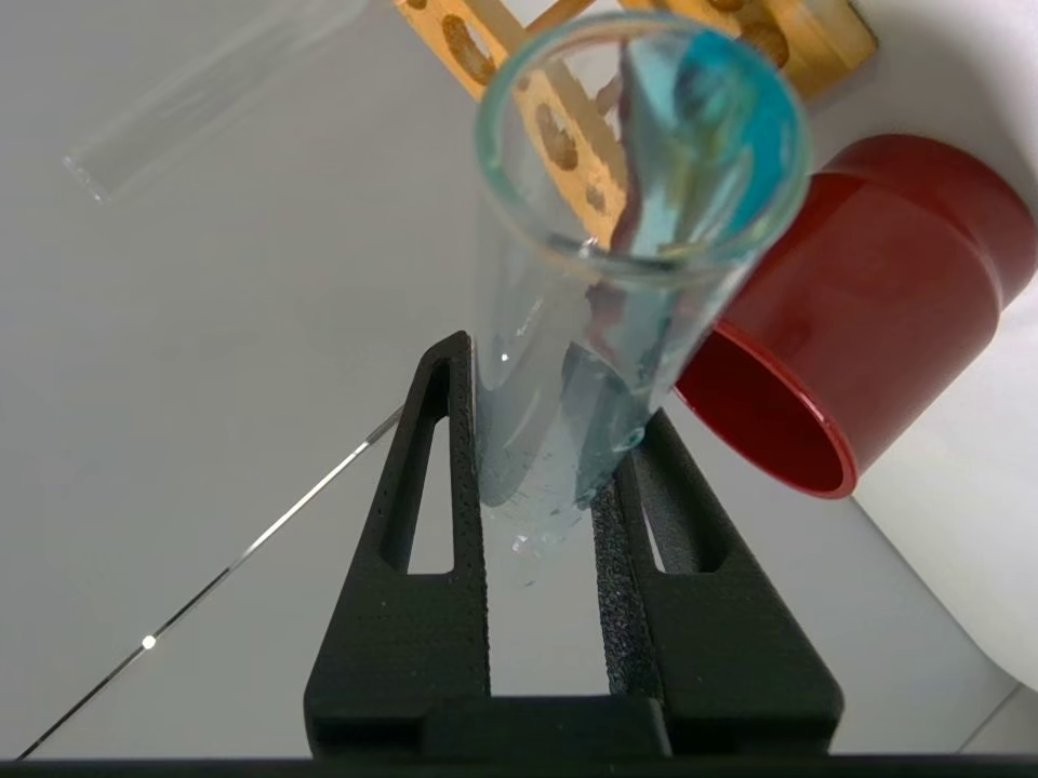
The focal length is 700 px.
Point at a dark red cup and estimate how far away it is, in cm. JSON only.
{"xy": [857, 322], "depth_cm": 18.6}
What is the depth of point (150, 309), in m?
0.383
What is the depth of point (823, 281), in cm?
18.9
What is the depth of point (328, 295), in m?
0.397
